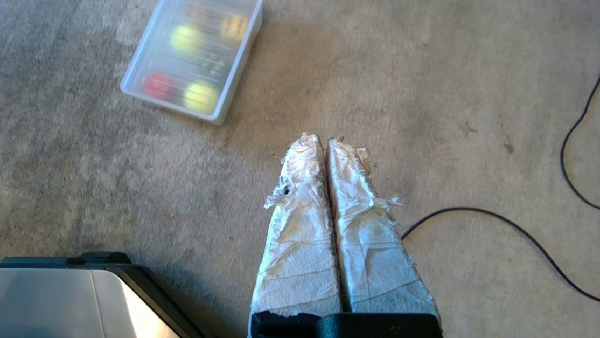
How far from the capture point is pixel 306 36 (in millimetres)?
700

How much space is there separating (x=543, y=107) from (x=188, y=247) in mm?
723

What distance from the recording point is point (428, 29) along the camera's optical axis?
0.70m

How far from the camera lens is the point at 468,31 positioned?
70.3 cm

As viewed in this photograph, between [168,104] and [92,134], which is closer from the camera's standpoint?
[168,104]

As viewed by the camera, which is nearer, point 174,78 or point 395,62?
point 174,78

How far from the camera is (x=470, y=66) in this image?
68.8 cm

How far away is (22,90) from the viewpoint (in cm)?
67.6

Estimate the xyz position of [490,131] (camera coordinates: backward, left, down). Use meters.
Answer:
(-0.664, -0.362, -0.070)

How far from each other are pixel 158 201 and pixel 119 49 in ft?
1.06

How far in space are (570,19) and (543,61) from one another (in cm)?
11.5

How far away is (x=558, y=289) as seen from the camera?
0.62 metres

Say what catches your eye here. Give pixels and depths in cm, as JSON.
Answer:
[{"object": "box", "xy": [133, 78], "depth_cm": 60.6}]

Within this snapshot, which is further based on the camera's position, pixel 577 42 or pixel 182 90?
pixel 577 42

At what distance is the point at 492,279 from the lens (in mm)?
618

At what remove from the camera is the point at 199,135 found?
65.9 cm

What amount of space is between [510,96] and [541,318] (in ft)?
1.34

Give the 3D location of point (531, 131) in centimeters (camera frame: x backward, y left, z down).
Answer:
(-66.5, -44.1, -7.1)
